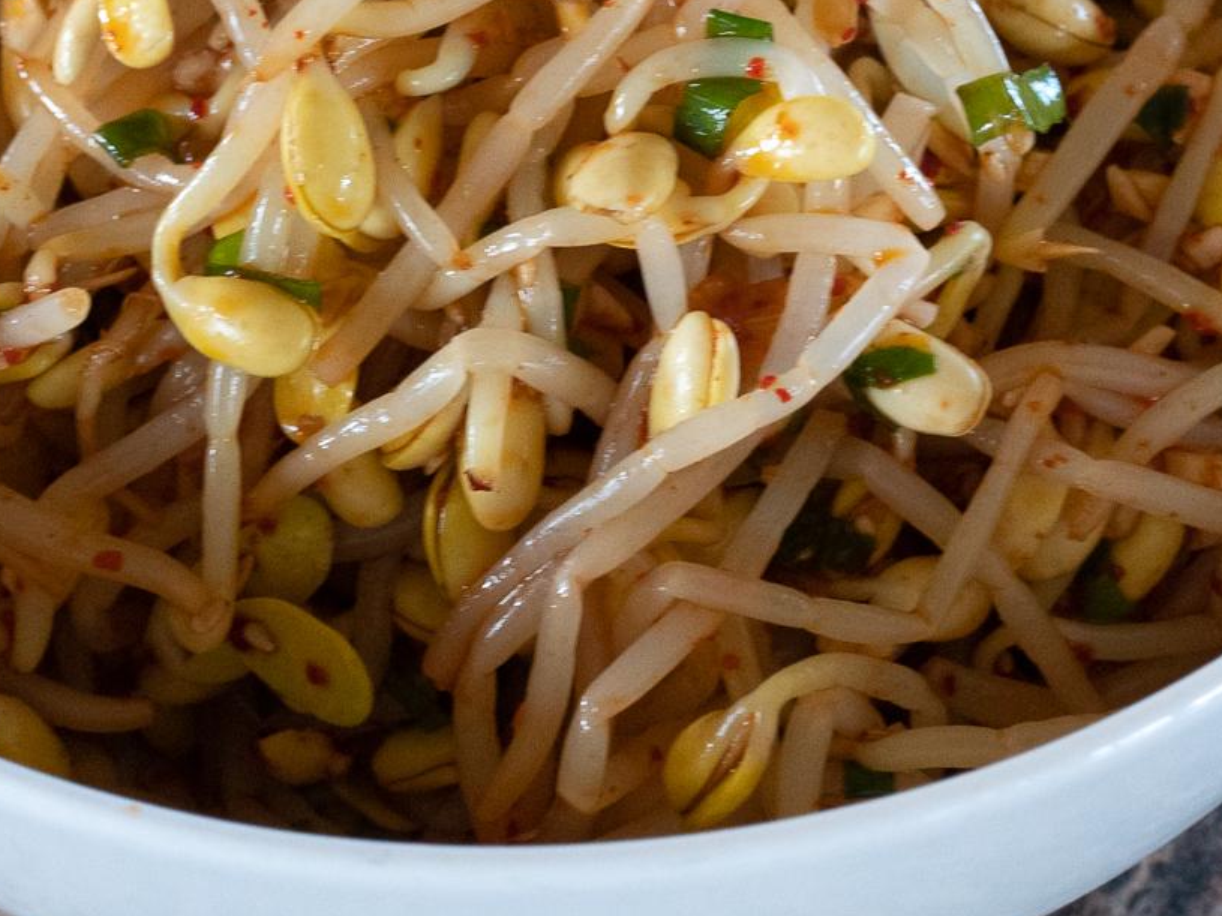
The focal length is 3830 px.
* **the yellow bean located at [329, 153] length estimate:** 1.3 cm.
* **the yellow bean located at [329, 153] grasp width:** 0.6 cm.
